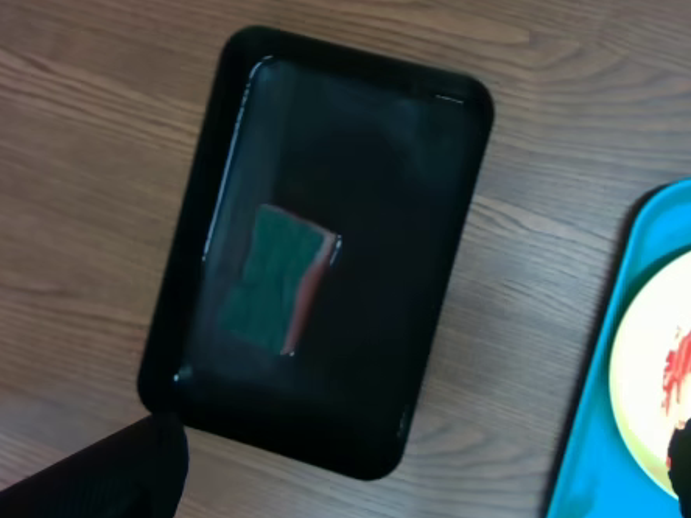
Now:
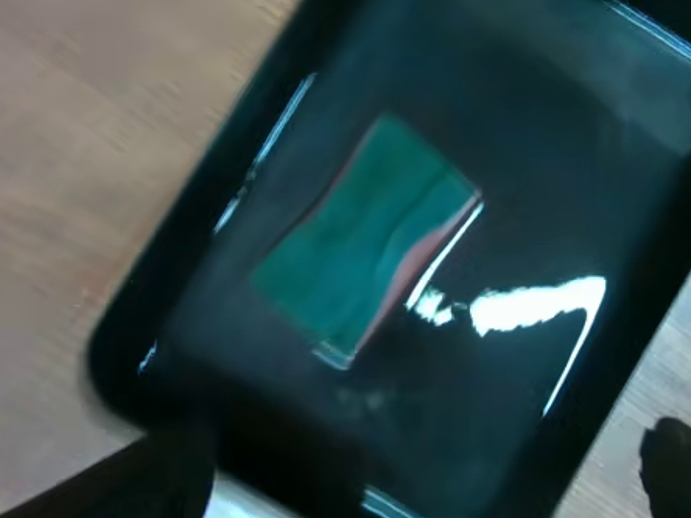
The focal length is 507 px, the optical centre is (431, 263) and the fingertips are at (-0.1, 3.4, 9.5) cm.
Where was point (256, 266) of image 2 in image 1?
[217, 314]
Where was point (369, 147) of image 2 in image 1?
[257, 226]
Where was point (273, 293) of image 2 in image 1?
[229, 326]
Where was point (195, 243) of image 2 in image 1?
[184, 309]
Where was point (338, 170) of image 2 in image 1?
[244, 245]
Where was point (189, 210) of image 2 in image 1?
[169, 293]
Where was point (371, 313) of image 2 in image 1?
[287, 325]
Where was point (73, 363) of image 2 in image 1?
[135, 396]
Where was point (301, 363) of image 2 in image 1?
[264, 362]
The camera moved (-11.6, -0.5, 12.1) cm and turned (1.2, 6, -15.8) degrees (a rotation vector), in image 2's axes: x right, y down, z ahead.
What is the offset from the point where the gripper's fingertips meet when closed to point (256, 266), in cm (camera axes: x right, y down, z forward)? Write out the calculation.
Same point in image 1: (217, 314)
Lens distortion: small
With the camera's turn undone = (217, 314) rotated by (-1.2, -6, 15.8) degrees = (144, 257)
Disparity in x = 144 - 256 = -112 px
Pixels from centre = 144 - 431 = -287 px
Depth = (focal length × move right - pixels from centre × move ahead) / disparity = (507 × (-11.6) - (-287) × 12.1) / (-112) = (-5881.2 - (-3472.7)) / (-112) = -2408.5 / (-112) = 21.5 cm
Right of the camera = (x - centre x) × depth / focal length = (256 - 431) × 21.5 / 507 = -7.4 cm
Down from the camera = (y - centre y) × depth / focal length = (266 - 263) × 21.5 / 507 = 0.1 cm
From the fingertips = (right, down, depth) - fingertips = (-7.4, 0.1, 21.5) - (-0.1, 3.4, 9.5) = (-7.3, -3.3, 12.0) cm
Would the fingertips close on that exact spot? no
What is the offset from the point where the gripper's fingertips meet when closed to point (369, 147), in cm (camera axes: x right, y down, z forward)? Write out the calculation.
Same point in image 1: (257, 226)
Lens distortion: small
With the camera's turn undone = (257, 226) rotated by (-1.2, -6, 15.8) degrees = (213, 180)
Disparity in x = 213 - 369 = -156 px
Pixels from centre = 213 - 431 = -218 px
Depth = (focal length × move right - pixels from centre × move ahead) / disparity = (507 × (-11.6) - (-218) × 12.1) / (-156) = (-5881.2 - (-2637.8)) / (-156) = -3243.4 / (-156) = 20.8 cm
Right of the camera = (x - centre x) × depth / focal length = (369 - 431) × 20.8 / 507 = -2.5 cm
Down from the camera = (y - centre y) × depth / focal length = (147 - 263) × 20.8 / 507 = -4.8 cm
From the fingertips = (right, down, depth) - fingertips = (-2.5, -4.8, 20.8) - (-0.1, 3.4, 9.5) = (-2.4, -8.2, 11.3) cm
Would the fingertips close on that exact spot? no
